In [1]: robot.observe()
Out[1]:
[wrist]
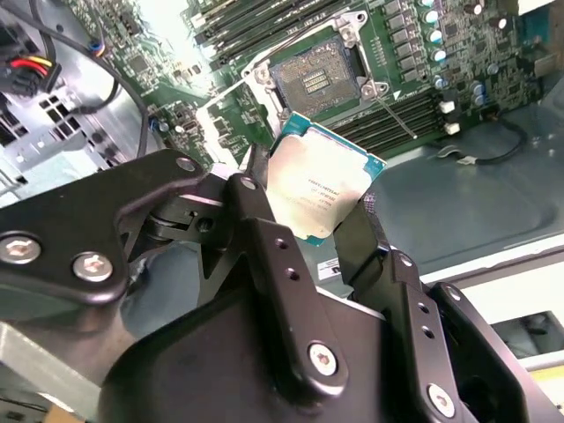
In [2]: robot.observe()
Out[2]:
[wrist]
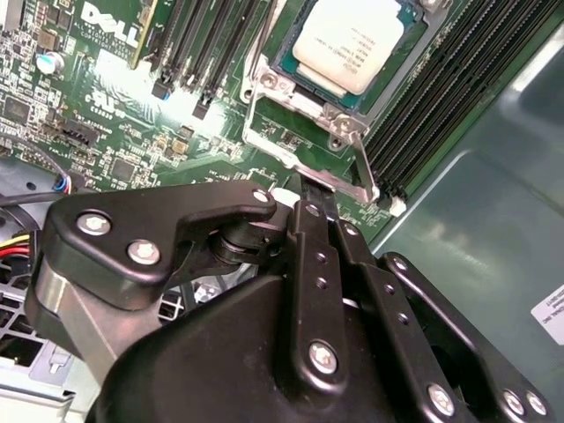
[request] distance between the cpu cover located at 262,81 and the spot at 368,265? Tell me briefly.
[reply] Roughly 4.5 inches.
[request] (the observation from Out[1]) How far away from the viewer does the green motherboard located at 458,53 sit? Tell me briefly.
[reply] About 10.3 inches.
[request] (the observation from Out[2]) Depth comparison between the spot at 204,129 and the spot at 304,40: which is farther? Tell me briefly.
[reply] It would be the spot at 204,129.
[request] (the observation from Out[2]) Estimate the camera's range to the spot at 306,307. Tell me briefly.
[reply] That's 2.9 inches.
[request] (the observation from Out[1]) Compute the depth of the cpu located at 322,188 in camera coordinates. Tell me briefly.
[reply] Maybe 5.8 inches.
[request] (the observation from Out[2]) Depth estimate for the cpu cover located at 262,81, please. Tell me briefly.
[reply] About 6.9 inches from the camera.
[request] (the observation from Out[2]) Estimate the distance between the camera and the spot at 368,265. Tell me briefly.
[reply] I'd say 4.0 inches.
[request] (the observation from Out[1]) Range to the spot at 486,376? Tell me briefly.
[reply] Roughly 3.5 inches from the viewpoint.
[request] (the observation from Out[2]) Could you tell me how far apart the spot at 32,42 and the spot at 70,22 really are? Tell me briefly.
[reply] Roughly 0.9 inches.
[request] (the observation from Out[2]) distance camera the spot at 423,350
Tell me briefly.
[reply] It's 3.0 inches away.
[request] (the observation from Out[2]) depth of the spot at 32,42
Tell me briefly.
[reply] 6.4 inches, roughly.
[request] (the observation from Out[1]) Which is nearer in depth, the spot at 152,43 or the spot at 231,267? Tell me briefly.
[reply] Looks like the spot at 231,267.
